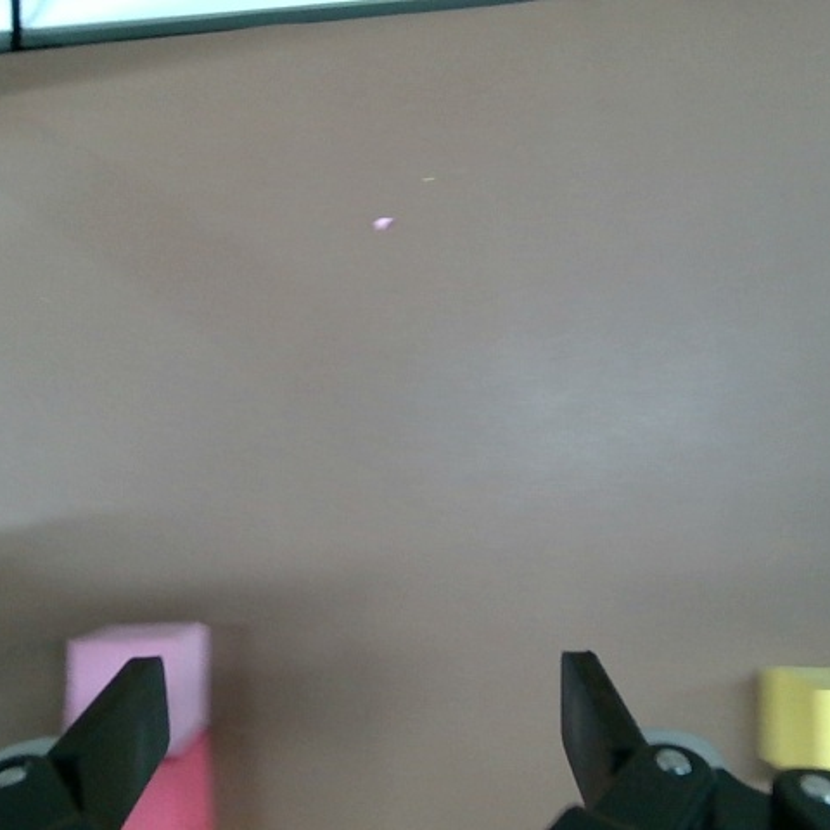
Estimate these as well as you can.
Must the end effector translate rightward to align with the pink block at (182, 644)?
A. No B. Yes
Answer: A
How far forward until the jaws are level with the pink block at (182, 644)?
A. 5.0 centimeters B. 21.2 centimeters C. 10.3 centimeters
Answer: B
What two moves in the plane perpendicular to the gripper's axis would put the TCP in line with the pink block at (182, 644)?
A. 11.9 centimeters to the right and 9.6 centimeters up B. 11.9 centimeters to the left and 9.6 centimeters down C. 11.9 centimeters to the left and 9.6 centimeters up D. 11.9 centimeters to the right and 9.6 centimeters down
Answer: B
